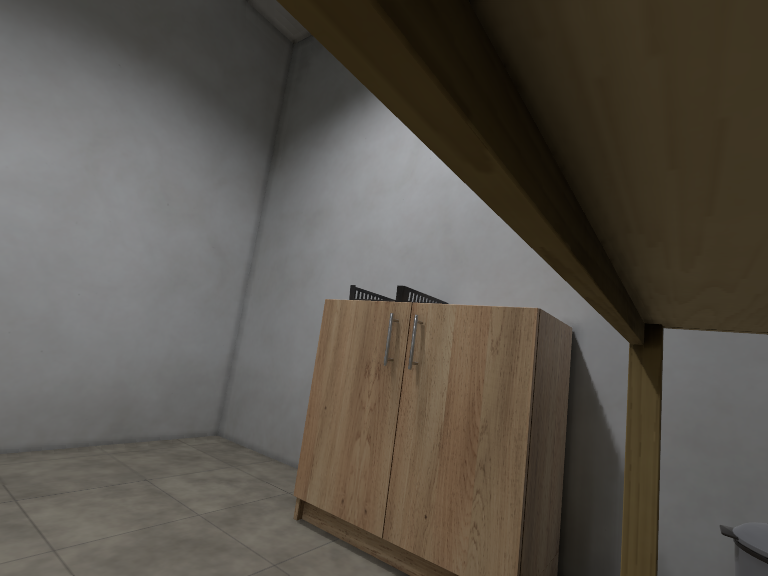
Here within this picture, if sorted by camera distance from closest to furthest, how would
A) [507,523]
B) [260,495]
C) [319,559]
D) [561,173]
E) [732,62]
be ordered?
1. [732,62]
2. [561,173]
3. [507,523]
4. [319,559]
5. [260,495]

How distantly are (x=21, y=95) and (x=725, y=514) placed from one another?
290.9cm

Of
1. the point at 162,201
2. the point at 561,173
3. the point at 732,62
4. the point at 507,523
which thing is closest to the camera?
the point at 732,62

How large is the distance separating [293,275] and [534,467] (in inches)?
65.89

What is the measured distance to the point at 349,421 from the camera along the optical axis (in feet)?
4.47

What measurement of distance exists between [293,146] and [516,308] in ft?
6.68

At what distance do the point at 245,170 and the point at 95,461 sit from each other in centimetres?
175.6

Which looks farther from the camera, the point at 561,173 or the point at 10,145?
the point at 10,145

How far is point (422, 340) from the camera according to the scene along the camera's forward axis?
1264 millimetres

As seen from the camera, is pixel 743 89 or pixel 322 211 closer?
pixel 743 89

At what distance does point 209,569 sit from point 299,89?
104.80 inches

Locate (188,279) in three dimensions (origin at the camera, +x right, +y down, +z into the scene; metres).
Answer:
(-1.112, -0.048, 2.293)

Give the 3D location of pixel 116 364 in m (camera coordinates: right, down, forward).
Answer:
(-1.332, 0.381, 2.008)

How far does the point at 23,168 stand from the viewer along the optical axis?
1.72 m

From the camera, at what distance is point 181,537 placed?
3.973 feet

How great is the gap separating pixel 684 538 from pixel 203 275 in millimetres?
2394

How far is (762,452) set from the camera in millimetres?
1073

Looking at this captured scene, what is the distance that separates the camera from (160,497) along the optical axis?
1468 mm

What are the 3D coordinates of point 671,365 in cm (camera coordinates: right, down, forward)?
(87.4, 23.5, 122.6)

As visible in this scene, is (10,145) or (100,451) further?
(100,451)

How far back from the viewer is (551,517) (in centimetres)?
121.3

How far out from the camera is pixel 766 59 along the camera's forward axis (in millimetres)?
143

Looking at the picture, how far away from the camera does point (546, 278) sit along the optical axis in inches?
59.00
